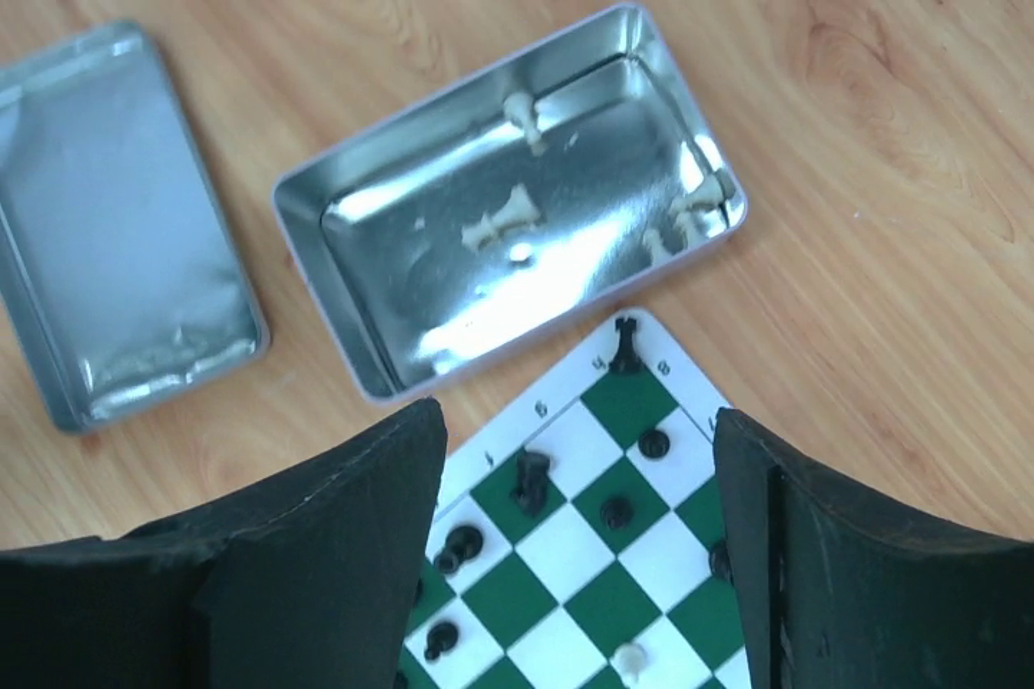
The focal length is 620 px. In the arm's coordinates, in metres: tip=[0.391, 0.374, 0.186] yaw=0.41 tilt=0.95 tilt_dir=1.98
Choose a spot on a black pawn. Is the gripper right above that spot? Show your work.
Black pawn: at (618, 508)
Where the gripper would land: (593, 401)
Gap right in the picture ≈ 0.013 m
Gap up in the picture ≈ -0.054 m
Picture right, in the arm's axes = (cos(yaw), sin(yaw)) = (cos(0.41), sin(0.41)) = (0.917, 0.399)
Picture up, in the arm's axes = (-sin(yaw), cos(yaw)) = (-0.399, 0.917)
Move = gap right * picture right + gap up * picture up = 0.013 * (0.917, 0.399) + (-0.054) * (-0.399, 0.917) = (0.033, -0.044) m
New position = tip + move = (0.391, 0.374) + (0.033, -0.044) = (0.424, 0.330) m
Length of the move = sqrt(0.033^2 + (-0.044)^2) = 0.055 m
Lined up (within 0.02 m)? 0.055 >= 0.02, so no
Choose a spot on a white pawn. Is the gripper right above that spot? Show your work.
White pawn: at (516, 106)
Where the gripper would land: (593, 401)
Gap right in the picture ≈ -0.037 m
Gap up in the picture ≈ 0.148 m
Picture right, in the arm's axes = (cos(yaw), sin(yaw)) = (cos(0.41), sin(0.41)) = (0.917, 0.399)
Picture up, in the arm's axes = (-sin(yaw), cos(yaw)) = (-0.399, 0.917)
Move = gap right * picture right + gap up * picture up = -0.037 * (0.917, 0.399) + 0.148 * (-0.399, 0.917) = (-0.093, 0.121) m
New position = tip + move = (0.391, 0.374) + (-0.093, 0.121) = (0.298, 0.495) m
Length of the move = sqrt((-0.093)^2 + 0.121^2) = 0.153 m
Lined up (within 0.02 m)? 0.153 >= 0.02, so no
